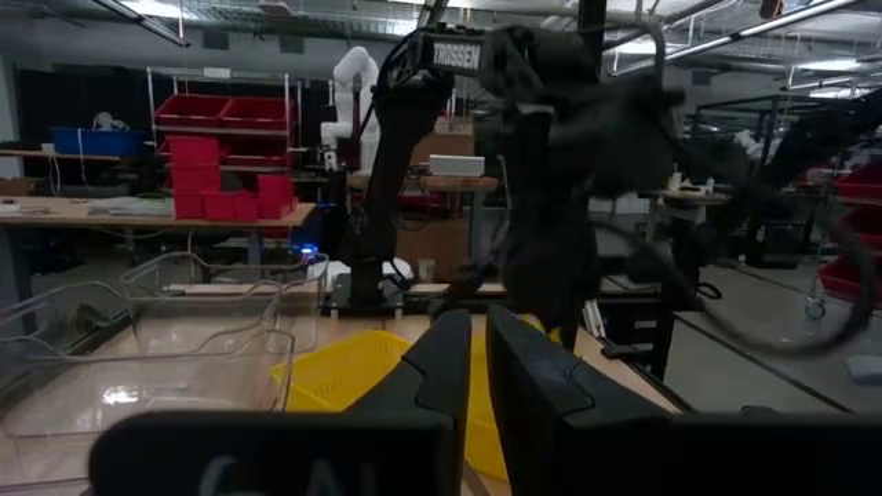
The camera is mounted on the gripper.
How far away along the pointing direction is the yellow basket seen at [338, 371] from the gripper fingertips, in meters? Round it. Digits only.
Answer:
0.31
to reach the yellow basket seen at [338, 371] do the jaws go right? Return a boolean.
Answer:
false
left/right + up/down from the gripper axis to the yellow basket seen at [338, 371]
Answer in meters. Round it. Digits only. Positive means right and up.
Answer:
-0.13, -0.23
